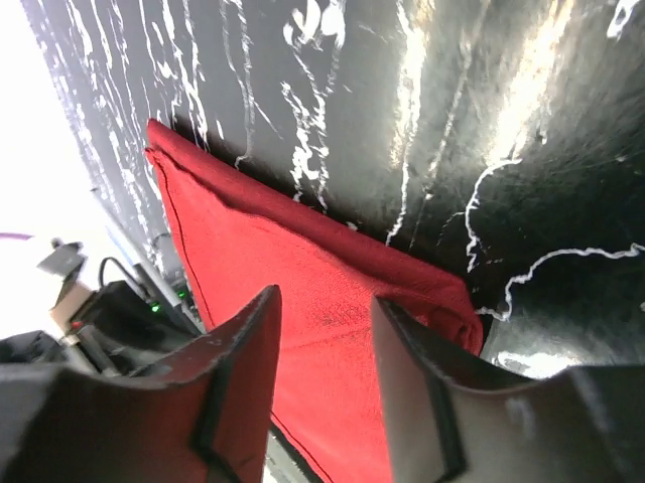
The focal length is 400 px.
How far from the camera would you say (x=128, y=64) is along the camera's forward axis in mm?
279

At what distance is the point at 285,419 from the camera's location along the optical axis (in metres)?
0.328

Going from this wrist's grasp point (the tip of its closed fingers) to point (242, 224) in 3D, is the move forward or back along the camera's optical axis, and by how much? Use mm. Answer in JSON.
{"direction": "forward", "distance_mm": 56}

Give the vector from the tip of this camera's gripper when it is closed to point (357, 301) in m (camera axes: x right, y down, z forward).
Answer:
(0.015, 0.004, 0.018)

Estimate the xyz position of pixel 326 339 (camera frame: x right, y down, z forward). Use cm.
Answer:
(0.0, 4.9, 20.7)

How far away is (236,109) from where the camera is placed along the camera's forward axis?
0.191 metres

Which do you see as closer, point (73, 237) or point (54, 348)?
point (54, 348)

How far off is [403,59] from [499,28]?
28 millimetres

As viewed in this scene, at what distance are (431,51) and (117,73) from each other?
29.3cm

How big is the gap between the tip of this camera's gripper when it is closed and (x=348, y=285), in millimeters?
18

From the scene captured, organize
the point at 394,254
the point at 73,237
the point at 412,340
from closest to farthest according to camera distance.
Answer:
1. the point at 412,340
2. the point at 394,254
3. the point at 73,237

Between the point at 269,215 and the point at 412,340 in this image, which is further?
the point at 269,215

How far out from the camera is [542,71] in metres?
0.086

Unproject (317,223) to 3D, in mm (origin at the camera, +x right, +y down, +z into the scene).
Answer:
(-4, -9, 166)

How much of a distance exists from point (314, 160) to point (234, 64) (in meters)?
0.061

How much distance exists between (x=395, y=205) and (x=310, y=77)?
0.183 ft

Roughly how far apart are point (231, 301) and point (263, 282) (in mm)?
74

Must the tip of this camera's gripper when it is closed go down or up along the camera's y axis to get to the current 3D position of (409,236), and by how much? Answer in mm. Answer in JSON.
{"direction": "up", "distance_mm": 22}

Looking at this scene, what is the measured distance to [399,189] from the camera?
133mm

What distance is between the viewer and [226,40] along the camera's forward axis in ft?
0.568

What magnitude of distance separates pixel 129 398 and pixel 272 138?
150mm

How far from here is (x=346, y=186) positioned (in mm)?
153

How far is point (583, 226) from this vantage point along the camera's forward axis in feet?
0.305

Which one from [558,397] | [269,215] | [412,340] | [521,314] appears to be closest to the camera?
[558,397]

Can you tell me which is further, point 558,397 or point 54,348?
point 54,348

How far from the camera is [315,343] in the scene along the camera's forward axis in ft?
0.719

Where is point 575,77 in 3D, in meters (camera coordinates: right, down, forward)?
(0.052, -0.035, 0.081)
